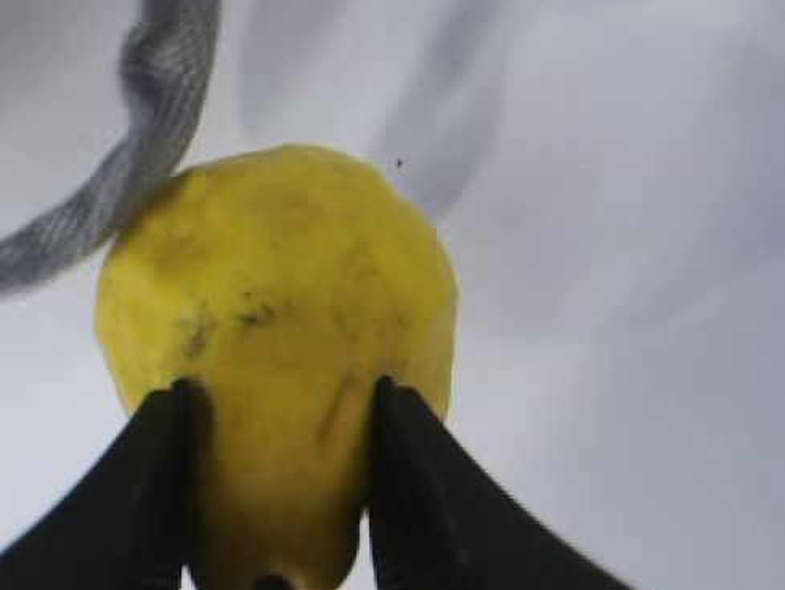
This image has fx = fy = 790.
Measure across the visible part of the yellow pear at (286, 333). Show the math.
True size ≈ 6.2 cm
Edges: (214, 161), (362, 512)
Apparent size = √((362 − 214)² + (512 − 161)²) = 381 px
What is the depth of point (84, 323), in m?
0.24
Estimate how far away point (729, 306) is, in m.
0.21
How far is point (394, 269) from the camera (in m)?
0.12
